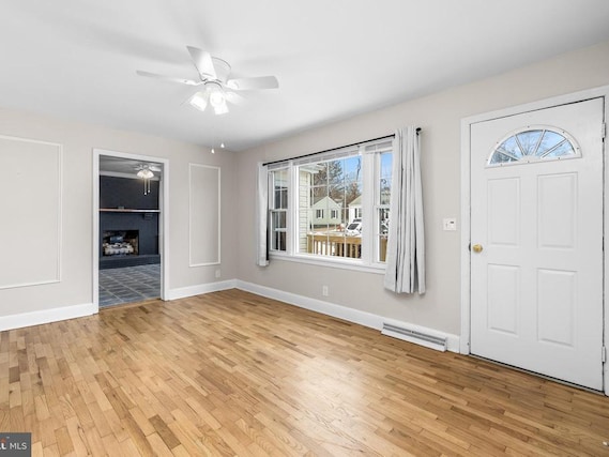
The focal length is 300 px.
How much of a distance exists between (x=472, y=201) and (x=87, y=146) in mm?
4711

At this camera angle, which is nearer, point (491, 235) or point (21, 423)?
point (21, 423)

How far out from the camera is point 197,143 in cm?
497

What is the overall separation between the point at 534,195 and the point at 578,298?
2.76 feet

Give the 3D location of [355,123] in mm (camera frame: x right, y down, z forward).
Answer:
(637, -1307, 3708)

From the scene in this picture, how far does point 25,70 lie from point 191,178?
253cm

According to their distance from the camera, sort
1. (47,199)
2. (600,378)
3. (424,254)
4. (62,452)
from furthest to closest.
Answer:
(47,199)
(424,254)
(600,378)
(62,452)

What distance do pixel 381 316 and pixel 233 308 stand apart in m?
2.07

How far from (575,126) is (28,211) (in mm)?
5559

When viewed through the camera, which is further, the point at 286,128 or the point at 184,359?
the point at 286,128

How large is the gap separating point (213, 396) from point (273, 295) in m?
2.71

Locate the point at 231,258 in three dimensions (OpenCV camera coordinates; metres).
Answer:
(-1.36, 0.56, 5.51)

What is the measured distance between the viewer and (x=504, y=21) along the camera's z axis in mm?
1965

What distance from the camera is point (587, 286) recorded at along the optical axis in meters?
2.25

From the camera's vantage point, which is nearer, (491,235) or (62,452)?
(62,452)

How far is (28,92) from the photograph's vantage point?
297cm

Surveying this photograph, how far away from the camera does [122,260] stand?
7903mm

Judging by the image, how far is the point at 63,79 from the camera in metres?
2.70

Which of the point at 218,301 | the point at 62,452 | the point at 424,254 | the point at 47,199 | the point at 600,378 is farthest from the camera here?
the point at 218,301

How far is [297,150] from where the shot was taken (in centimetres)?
447

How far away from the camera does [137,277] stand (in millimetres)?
6536

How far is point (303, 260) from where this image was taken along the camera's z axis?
4.41 m

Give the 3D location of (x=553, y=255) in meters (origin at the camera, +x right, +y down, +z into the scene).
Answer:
(1.98, 0.21, 2.39)
